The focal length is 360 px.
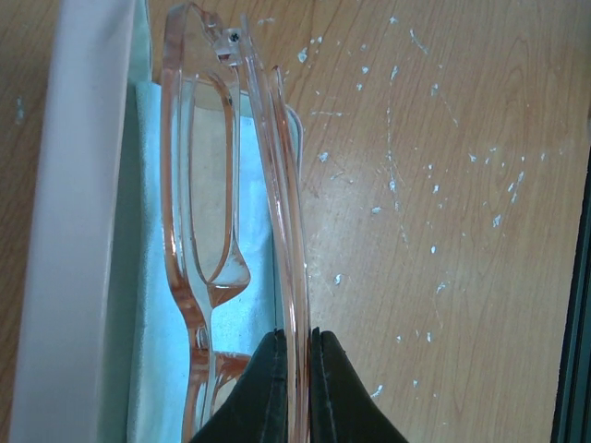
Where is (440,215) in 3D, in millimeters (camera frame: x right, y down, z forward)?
(100, -5, 244)

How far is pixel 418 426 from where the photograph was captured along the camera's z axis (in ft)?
0.743

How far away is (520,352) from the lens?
0.930ft

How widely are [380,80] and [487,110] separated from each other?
10.9cm

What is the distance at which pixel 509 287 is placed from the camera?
280 millimetres

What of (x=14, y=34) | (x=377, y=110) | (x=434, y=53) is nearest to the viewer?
(x=14, y=34)

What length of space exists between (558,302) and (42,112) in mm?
392

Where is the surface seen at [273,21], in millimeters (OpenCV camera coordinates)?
(-10, -105, 187)

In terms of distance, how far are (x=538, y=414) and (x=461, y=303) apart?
138 mm

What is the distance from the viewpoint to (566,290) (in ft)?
1.061

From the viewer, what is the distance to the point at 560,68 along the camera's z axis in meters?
0.335

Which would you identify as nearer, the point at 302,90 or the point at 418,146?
the point at 302,90

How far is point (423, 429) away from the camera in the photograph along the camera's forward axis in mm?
228

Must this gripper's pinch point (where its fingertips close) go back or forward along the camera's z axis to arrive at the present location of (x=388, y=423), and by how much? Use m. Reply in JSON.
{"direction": "back", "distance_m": 0.040}

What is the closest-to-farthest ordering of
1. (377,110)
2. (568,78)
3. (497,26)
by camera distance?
(377,110) → (497,26) → (568,78)

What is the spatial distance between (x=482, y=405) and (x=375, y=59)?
0.251 m

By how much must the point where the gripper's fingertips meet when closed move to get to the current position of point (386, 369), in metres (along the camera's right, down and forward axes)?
(0.055, 0.053, 0.120)

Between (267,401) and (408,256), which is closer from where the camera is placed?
(267,401)

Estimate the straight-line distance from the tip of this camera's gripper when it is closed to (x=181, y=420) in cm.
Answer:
6.9

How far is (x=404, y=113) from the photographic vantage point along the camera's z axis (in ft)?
0.758

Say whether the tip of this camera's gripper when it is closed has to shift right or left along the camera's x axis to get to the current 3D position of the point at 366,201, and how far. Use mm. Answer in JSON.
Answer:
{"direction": "right", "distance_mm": 42}

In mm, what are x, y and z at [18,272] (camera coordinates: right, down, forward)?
(-100, 18, 131)

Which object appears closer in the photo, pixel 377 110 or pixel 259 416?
pixel 259 416

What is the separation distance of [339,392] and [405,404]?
19.0 cm

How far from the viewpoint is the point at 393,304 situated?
22.0 centimetres

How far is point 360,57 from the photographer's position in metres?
0.215

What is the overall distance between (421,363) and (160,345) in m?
0.171
